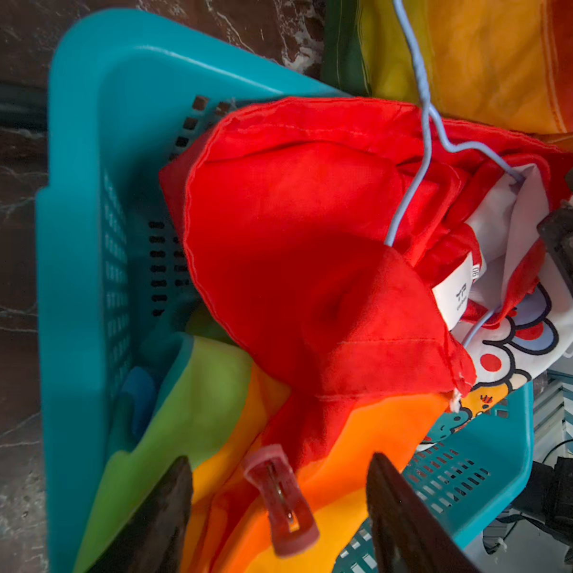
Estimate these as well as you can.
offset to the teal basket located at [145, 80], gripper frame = 5.1 cm to the left, then 9.8 cm up, then 8.0 cm forward
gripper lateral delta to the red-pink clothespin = 0.5 cm to the left
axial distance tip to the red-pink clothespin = 0.7 cm
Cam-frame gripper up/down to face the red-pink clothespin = Down
